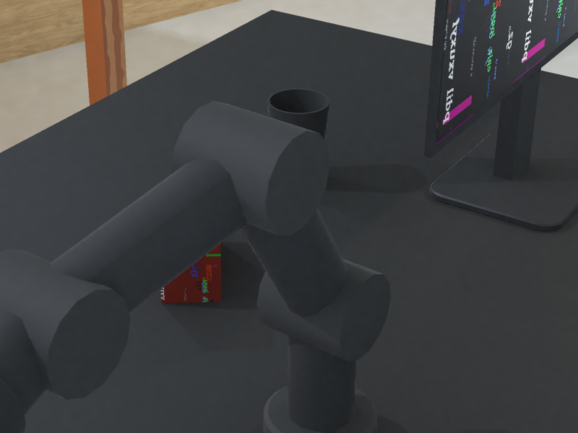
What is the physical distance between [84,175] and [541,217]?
1.822 ft

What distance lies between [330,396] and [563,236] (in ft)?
1.607

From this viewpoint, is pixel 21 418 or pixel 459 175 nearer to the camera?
pixel 21 418

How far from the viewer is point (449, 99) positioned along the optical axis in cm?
123.3

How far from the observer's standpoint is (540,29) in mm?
1409

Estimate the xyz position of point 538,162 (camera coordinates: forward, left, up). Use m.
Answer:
(1.547, -0.314, 0.069)

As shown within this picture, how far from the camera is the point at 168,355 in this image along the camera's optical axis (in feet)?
3.908

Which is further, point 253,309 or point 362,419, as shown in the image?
point 253,309

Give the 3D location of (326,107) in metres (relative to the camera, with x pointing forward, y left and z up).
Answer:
(1.452, -0.044, 0.128)

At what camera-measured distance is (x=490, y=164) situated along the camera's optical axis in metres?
1.538

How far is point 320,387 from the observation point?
101.7 centimetres

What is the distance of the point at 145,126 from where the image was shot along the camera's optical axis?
1.646 meters

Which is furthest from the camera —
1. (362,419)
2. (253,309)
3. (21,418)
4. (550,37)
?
(550,37)

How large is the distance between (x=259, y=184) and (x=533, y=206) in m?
0.702

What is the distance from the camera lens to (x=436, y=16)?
45.95 inches

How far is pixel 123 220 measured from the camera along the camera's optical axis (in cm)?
81.1

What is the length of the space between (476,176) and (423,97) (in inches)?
10.52

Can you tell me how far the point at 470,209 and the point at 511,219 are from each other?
51 mm

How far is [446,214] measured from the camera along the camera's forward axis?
1.445 m

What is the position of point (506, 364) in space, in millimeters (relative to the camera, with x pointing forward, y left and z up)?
(1185, -210, -143)

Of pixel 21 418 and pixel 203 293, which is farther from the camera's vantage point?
pixel 203 293

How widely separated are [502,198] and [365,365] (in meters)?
0.372

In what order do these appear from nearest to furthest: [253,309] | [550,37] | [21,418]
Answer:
[21,418], [253,309], [550,37]
